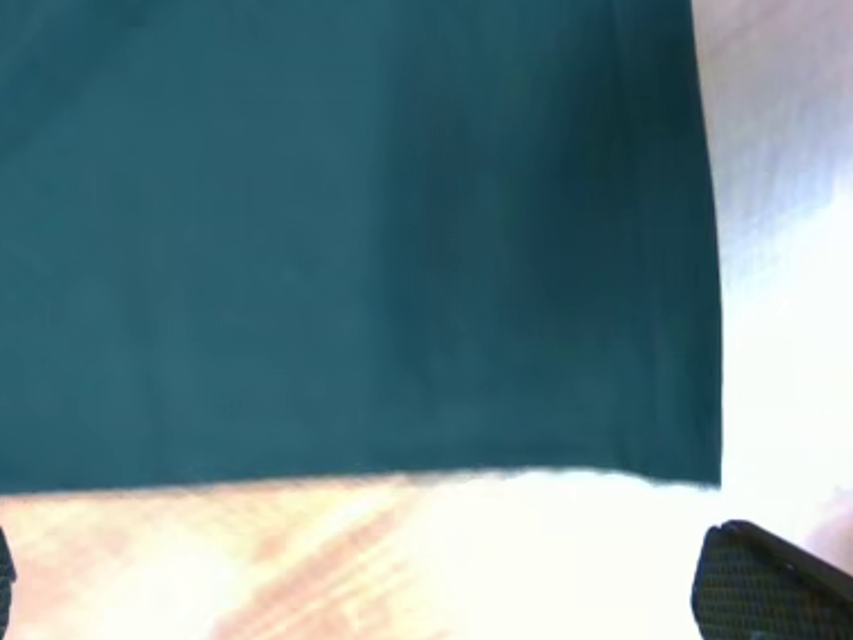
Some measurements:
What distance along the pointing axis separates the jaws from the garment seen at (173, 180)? 14.8 centimetres or so.
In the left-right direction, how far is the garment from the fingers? Roughly 5.6 centimetres to the left.
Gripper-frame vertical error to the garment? A correction of 0.7 centimetres up.
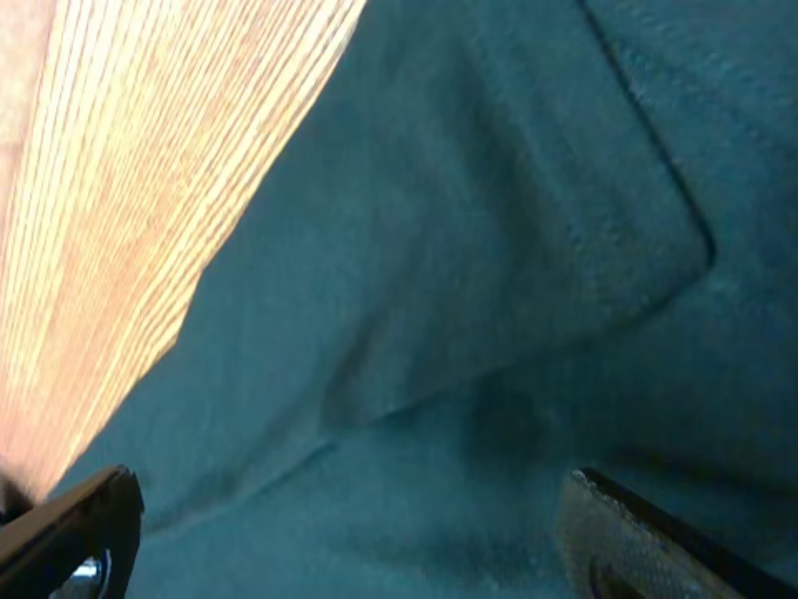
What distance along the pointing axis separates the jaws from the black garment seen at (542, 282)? 3.7 centimetres or so.
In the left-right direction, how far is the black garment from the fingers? Roughly 4.3 centimetres to the right.
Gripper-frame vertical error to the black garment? A correction of 2.5 centimetres up.
